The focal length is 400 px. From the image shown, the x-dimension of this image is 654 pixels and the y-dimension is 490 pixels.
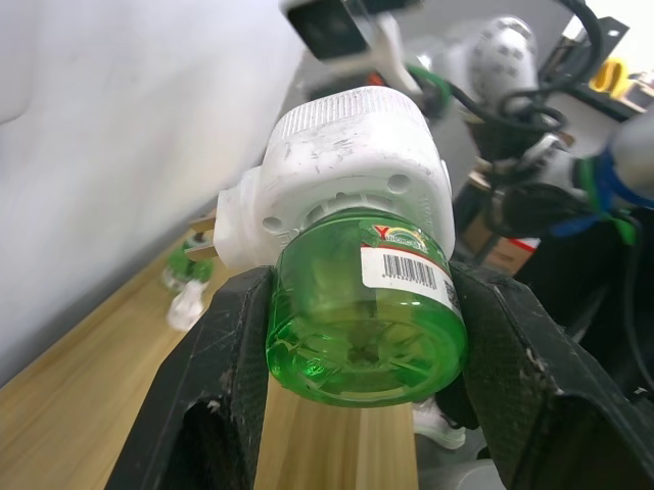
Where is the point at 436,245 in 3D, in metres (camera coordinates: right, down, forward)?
(0.027, 0.001, 0.095)

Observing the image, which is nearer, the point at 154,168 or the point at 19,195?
the point at 19,195

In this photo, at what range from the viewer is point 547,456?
6.0 cm

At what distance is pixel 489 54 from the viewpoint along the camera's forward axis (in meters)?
0.28

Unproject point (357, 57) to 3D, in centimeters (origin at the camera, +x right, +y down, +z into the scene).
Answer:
(1.9, -10.2, 22.2)

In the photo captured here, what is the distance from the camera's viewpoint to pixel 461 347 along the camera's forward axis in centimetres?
7.9

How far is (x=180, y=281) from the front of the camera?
1.177ft

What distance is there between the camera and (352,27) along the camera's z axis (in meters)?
0.21

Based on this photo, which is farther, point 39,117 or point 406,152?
point 39,117

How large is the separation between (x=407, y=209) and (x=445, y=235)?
0.048ft

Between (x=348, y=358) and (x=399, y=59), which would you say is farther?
(x=399, y=59)

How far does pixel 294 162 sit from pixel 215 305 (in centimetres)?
4.2

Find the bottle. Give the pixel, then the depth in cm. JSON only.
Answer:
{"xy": [359, 316], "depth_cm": 7.3}

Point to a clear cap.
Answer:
(185, 304)

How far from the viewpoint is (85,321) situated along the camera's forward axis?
0.31 metres

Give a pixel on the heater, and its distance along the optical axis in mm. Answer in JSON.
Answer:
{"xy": [353, 164], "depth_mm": 92}

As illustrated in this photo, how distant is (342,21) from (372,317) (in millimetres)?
183

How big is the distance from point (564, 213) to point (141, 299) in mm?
361

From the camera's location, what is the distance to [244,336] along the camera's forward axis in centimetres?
6.9

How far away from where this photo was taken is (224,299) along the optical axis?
0.256ft
